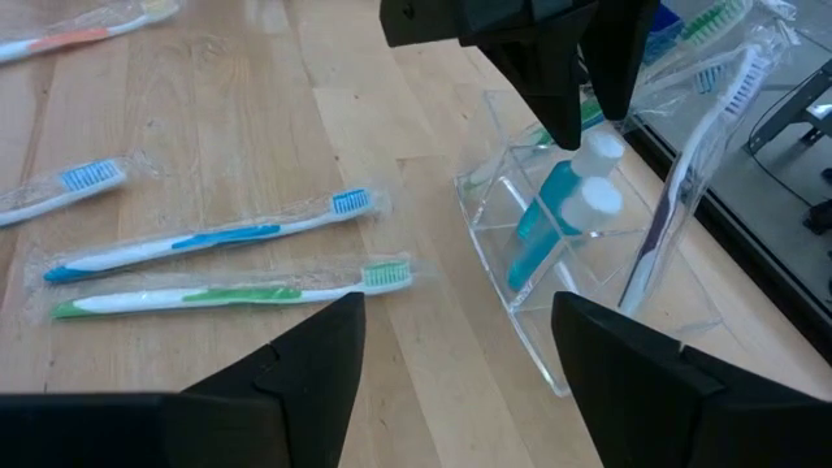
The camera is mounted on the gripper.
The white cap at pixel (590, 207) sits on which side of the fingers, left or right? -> right
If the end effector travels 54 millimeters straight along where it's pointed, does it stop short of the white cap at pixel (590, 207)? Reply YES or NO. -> YES
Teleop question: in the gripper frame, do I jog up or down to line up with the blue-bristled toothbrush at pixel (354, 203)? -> down
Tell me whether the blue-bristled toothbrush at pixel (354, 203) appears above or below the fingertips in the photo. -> above
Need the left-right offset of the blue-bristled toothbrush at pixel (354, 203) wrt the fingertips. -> left: 5.4 centimeters
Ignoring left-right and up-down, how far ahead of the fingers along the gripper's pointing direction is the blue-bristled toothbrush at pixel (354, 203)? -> around 17.5 centimeters
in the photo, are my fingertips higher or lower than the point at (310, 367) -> higher
